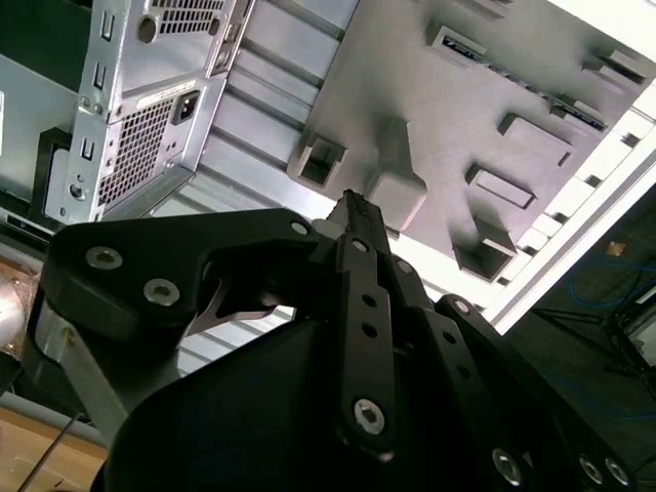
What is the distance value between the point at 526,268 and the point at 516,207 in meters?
0.080

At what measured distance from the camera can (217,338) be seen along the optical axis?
488 mm

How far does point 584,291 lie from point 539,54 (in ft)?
4.186

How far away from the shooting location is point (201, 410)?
0.061 m

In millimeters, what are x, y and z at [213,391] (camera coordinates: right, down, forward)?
(-18, 24, 65)

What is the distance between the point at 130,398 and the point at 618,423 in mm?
2083

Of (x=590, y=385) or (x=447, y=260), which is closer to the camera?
(x=447, y=260)

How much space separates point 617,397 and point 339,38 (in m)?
1.823

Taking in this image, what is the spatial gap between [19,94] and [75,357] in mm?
192

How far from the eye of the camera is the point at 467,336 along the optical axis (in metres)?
0.113

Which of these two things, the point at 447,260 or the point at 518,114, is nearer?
the point at 518,114

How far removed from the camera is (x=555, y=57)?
295 millimetres

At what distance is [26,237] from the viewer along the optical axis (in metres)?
0.232

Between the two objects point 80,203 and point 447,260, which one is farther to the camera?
point 447,260

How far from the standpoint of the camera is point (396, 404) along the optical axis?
0.231 ft

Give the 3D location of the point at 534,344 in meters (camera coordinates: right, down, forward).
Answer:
(0.750, 0.370, 1.457)

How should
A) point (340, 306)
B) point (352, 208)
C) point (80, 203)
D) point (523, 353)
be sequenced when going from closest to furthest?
point (340, 306), point (352, 208), point (80, 203), point (523, 353)

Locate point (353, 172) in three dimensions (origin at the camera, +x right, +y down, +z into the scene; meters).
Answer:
(0.023, -0.061, 0.358)

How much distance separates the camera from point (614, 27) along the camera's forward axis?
0.285m

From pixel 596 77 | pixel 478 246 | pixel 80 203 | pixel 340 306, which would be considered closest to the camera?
pixel 340 306

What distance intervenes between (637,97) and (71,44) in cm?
44.1

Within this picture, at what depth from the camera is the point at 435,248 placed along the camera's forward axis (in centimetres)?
38.4

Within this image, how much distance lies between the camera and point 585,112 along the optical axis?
28.8 cm
